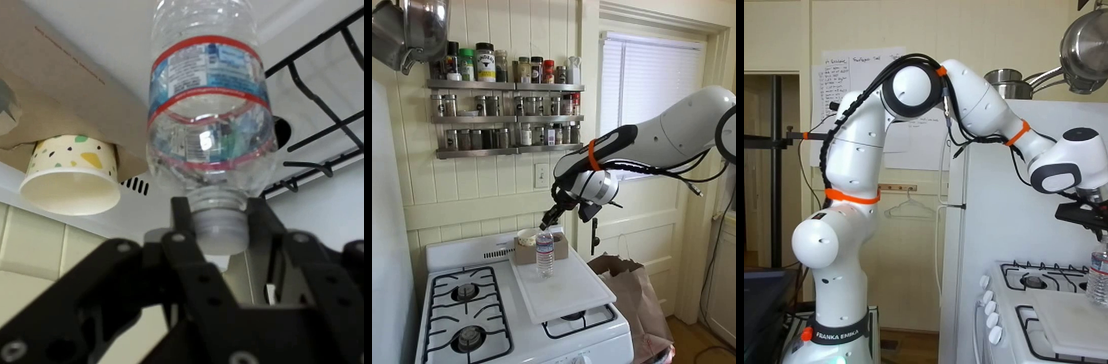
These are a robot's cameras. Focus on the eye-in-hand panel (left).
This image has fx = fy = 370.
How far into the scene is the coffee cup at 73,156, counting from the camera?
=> 308 mm
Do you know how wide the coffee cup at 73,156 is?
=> 78 mm
